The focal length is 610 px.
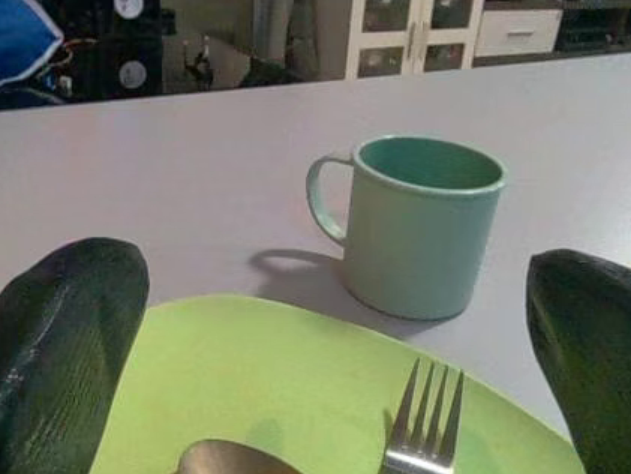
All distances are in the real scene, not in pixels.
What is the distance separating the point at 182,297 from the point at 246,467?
0.458 feet

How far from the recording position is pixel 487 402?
268mm

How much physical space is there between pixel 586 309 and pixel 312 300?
268 millimetres

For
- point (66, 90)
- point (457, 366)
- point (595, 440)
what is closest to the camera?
point (595, 440)

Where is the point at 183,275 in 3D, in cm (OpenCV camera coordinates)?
(-7.8, 2.3, 36.0)

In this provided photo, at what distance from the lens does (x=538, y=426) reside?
0.257 meters

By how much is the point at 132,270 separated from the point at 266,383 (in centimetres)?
18.5

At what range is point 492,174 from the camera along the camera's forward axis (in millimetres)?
338

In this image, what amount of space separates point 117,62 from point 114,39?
37 mm

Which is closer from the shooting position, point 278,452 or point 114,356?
point 114,356

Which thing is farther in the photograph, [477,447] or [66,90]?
[66,90]

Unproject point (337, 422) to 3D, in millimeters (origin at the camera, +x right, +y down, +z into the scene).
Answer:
(9, 76, 255)

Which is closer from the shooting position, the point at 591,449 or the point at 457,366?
the point at 591,449

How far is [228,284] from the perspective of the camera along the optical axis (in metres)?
0.354

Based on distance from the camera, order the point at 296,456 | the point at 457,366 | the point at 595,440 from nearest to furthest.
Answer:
the point at 595,440
the point at 296,456
the point at 457,366

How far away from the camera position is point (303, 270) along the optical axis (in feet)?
1.230

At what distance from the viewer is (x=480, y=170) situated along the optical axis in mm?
350

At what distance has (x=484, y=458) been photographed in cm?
24.5

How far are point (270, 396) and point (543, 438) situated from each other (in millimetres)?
112

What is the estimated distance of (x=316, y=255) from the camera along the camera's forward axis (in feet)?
1.286

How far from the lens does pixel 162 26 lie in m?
1.008

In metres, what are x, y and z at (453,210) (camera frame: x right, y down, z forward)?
(0.068, -0.013, 0.304)

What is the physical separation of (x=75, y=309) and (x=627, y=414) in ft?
0.227
